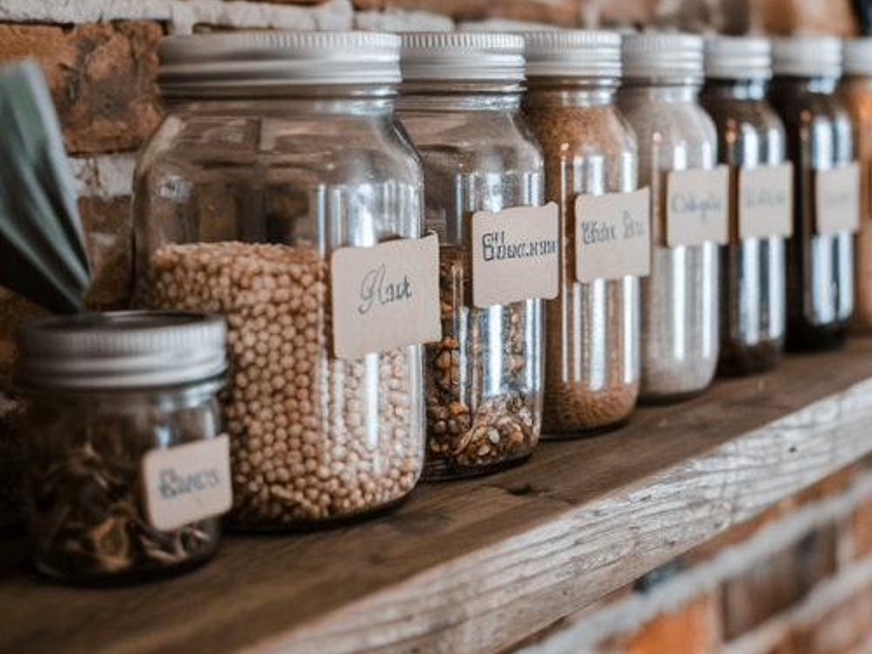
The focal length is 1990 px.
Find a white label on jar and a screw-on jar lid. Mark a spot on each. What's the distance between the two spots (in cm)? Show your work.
White label on jar: at (384, 297), depth: about 68.0 cm
Screw-on jar lid: at (276, 61), depth: about 67.7 cm
Difference across the image: about 8.9 cm
Depth difference = 68.0 - 67.7 = 0.3 cm
Straight-line distance = sqrt(difference across the image^2 + depth difference^2) = sqrt(8.9^2 + 0.3^2) = 8.9 cm
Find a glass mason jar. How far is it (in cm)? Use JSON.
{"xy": [271, 260], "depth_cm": 66.8}
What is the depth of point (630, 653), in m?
1.147
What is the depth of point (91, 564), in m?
0.623
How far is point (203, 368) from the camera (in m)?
0.624
